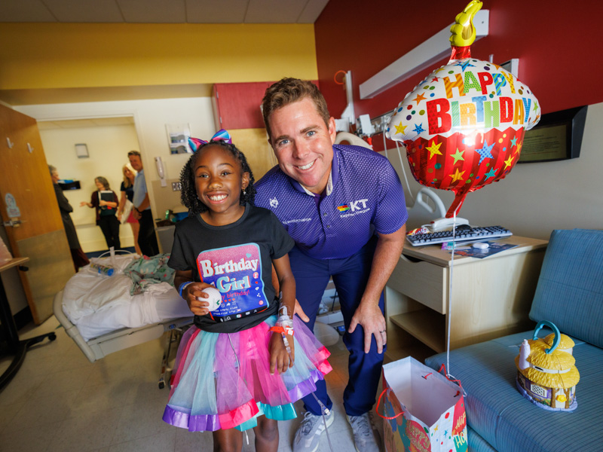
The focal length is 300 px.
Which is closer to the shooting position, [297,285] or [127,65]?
[297,285]

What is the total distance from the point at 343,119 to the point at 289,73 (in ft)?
4.12

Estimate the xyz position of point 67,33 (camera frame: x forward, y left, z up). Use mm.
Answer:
(2854, 2223, 1830)

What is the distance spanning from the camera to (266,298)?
0.99 m

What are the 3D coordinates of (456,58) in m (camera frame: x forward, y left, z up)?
(0.87, -0.45, 0.48)

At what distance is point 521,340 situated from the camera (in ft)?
3.58

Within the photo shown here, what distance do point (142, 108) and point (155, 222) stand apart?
53.6 inches

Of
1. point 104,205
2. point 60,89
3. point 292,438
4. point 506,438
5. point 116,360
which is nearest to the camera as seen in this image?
point 506,438

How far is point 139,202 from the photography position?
375cm

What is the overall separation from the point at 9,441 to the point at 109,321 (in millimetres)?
712

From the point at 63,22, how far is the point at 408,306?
389 centimetres

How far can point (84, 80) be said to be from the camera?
293 cm

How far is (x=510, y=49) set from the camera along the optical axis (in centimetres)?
134

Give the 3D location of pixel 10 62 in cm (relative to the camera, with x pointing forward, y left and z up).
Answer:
(279, 271, 152)

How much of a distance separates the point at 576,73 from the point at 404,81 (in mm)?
1011

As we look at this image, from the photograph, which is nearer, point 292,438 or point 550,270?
point 550,270

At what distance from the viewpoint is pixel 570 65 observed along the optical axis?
1.14m

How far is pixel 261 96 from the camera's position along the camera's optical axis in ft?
11.1

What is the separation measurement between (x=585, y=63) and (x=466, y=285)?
0.92 meters

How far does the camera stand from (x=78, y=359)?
7.04 feet

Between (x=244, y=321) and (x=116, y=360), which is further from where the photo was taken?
(x=116, y=360)

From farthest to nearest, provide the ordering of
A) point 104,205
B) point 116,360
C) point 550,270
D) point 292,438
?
1. point 104,205
2. point 116,360
3. point 292,438
4. point 550,270

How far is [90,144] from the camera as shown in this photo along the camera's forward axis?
5.73 m
